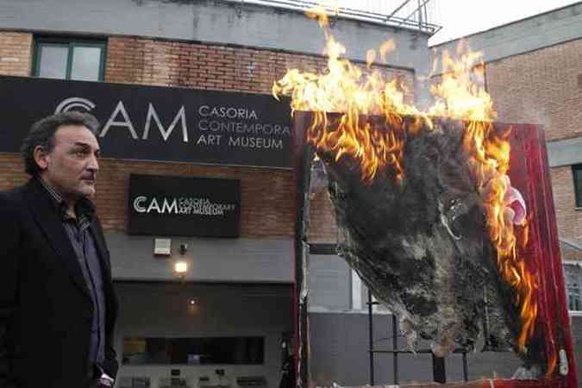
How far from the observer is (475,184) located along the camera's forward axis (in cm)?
551

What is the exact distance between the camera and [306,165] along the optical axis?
5.27 metres

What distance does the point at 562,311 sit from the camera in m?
5.58

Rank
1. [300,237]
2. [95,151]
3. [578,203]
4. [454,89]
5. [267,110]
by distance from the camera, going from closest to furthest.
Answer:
1. [95,151]
2. [300,237]
3. [454,89]
4. [267,110]
5. [578,203]

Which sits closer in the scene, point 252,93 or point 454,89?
point 454,89

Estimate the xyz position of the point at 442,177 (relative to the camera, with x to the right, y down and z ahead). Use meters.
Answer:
(1.51, -0.17, 5.41)

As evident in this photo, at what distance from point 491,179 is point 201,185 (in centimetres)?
389

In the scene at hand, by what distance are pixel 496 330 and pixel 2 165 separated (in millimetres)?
6513

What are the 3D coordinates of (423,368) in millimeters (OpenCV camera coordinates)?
(1826, 2401, 7500)

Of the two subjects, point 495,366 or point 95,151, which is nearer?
point 95,151

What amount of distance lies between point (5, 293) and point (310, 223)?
616 centimetres

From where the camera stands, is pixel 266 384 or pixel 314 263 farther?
pixel 266 384

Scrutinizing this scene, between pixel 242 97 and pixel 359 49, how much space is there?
2.24m

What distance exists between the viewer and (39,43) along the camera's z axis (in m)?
8.18

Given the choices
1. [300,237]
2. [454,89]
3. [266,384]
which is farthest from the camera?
[266,384]

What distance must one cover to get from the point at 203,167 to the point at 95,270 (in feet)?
18.2

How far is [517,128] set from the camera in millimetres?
6023

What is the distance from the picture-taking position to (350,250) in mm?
5148

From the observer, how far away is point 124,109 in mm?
7520

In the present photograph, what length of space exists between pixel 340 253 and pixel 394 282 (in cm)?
58

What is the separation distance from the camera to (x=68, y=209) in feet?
7.47

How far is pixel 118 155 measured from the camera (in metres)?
7.40

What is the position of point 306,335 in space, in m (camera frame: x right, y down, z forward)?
(0.14, 1.30, 5.00)
